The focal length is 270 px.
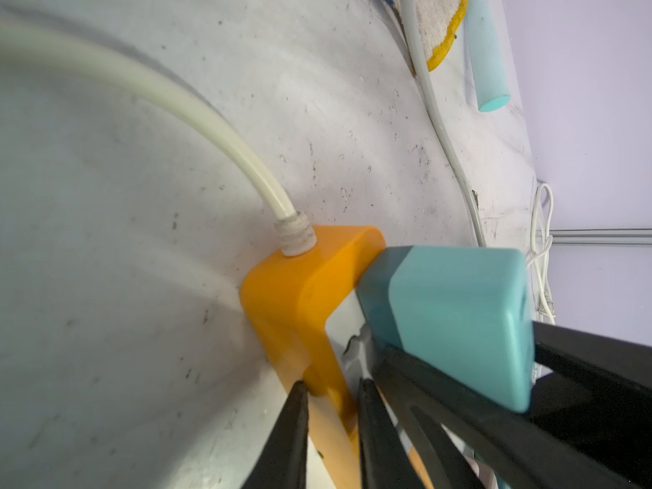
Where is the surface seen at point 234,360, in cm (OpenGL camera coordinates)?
(-3.2, -3.7, -9.7)

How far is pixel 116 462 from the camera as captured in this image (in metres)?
0.07

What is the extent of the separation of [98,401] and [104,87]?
2.90 inches

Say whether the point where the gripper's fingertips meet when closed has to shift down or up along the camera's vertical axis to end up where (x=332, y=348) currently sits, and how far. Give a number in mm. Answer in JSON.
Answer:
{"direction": "up", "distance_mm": 19}

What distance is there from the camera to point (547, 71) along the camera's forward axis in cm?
42.4

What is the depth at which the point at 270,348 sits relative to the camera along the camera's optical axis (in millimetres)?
101

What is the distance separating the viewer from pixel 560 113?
479 millimetres

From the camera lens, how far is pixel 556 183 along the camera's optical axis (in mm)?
624

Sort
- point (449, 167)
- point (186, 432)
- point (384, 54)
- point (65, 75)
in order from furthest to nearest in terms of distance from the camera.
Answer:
point (449, 167) > point (384, 54) > point (186, 432) > point (65, 75)

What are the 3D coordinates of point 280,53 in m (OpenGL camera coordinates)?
(-0.017, 0.068, -0.105)

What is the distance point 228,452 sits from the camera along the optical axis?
97 millimetres

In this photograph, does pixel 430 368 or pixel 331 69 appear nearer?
pixel 430 368

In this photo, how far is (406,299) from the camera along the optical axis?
7.8 cm

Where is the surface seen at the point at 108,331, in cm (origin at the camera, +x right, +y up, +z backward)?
(-5.6, -2.1, -7.3)

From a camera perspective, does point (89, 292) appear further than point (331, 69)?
No

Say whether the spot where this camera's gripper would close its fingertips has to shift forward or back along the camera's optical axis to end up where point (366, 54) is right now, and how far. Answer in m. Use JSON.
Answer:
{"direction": "forward", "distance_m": 0.050}

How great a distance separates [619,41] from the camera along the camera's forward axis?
364mm

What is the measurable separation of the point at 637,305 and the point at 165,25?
98.1cm

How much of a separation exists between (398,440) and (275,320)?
0.04 meters

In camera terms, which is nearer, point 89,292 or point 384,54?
point 89,292

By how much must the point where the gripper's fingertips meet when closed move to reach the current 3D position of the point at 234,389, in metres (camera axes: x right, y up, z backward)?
(-0.034, 0.002, -0.003)

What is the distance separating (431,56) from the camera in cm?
17.7

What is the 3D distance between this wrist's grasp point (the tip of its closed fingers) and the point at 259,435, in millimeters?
34

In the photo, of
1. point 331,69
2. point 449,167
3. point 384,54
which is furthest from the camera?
point 449,167

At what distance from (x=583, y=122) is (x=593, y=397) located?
1.967 ft

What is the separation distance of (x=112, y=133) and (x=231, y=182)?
0.03 meters

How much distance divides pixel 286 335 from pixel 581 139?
0.69 m
